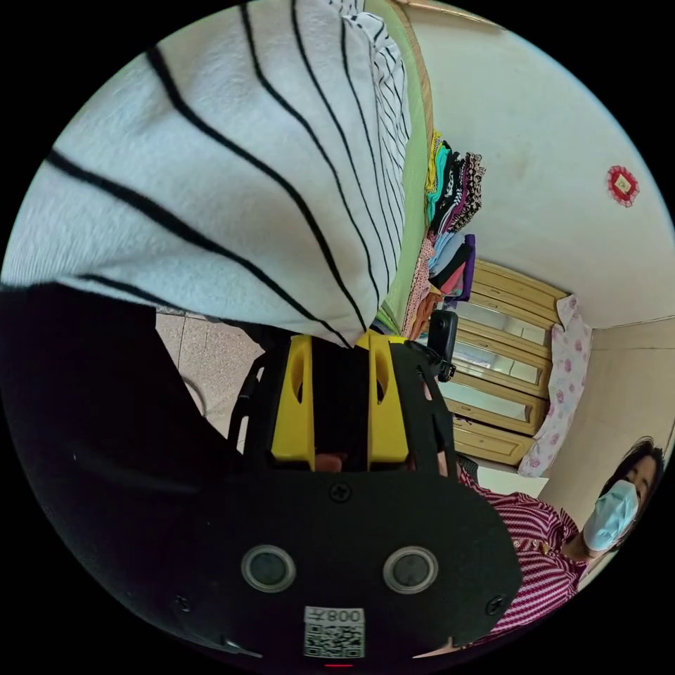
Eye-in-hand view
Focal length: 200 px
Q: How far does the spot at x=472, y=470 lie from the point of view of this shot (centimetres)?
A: Around 84.9cm
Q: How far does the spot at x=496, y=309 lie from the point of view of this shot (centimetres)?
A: Around 139.5cm
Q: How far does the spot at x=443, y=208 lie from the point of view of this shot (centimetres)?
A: Around 63.7cm
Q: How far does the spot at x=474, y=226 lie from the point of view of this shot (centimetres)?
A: Around 109.7cm
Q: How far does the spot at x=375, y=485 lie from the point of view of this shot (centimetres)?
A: Around 4.8cm
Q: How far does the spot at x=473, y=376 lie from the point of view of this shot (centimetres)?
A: Around 148.4cm
